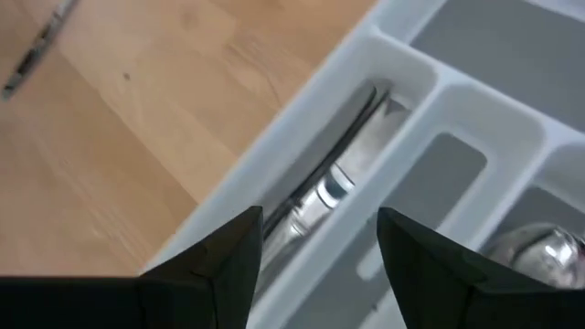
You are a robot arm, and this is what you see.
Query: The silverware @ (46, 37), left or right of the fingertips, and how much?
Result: 29.1 centimetres left
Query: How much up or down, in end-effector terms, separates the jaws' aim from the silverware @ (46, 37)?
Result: 7.7 centimetres up
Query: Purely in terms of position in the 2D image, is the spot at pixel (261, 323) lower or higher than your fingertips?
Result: lower
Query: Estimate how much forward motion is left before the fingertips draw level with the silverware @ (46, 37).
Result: 26.5 centimetres
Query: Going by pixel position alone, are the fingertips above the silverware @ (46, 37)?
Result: no
